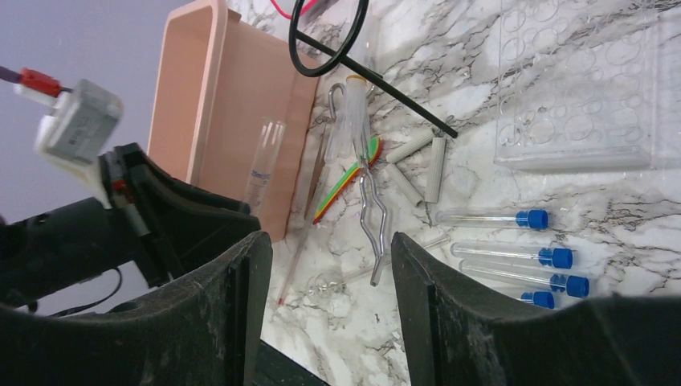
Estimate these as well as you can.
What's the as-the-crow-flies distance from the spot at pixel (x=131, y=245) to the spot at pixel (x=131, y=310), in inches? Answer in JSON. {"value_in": 8.6}
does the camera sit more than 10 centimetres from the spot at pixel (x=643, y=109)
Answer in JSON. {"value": true}
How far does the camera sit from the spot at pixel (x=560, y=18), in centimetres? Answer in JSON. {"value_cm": 23.4}
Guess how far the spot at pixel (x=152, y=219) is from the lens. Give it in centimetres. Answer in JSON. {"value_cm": 25.4}
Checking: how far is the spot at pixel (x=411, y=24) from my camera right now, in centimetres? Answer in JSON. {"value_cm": 33.2}
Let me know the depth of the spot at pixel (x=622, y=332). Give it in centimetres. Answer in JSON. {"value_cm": 3.2}
